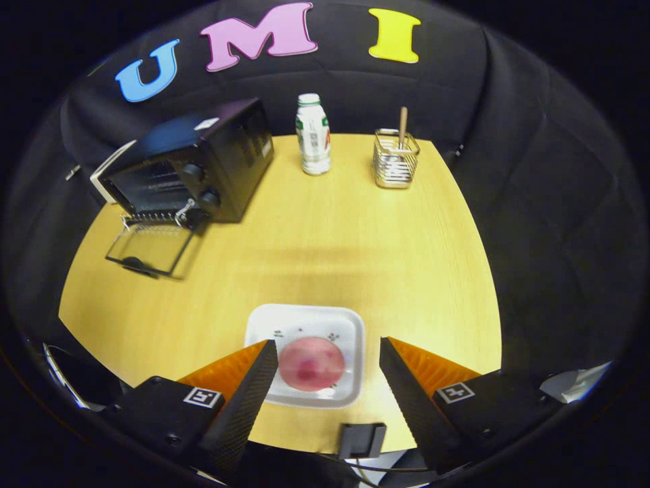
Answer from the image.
Between the white bottle at [312, 135] and the black toaster oven at [194, 163], the nearer to the camera turns out to be the black toaster oven.
The nearer to the camera, of the white square plate at [270, 324] and the point at [328, 385], is the point at [328, 385].
The distance from the camera to the point at [265, 187] comes out to forty-five centimetres.
In this photo, of the point at [233, 341] and the point at [175, 235], the one closer to the camera is the point at [233, 341].
